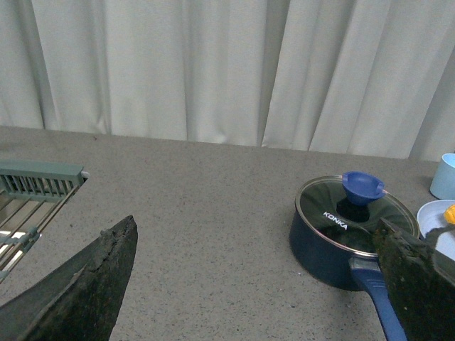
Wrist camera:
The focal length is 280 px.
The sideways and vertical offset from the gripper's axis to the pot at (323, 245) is 0.117 m right and 0.198 m down.
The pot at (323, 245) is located 0.302 m from the end effector's fingertips.
